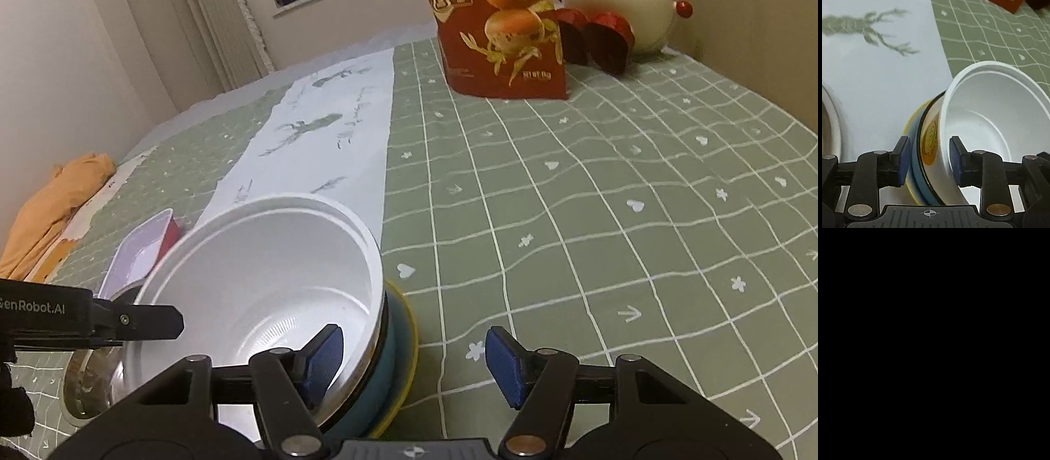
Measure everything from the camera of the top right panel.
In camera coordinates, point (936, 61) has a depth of 13.5 inches.
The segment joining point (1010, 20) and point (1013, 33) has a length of 2.4 inches.
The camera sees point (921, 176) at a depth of 6.2 inches.
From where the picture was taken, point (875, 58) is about 11.9 inches away.
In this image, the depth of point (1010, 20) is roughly 20.2 inches.
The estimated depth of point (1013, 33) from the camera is 18.8 inches.
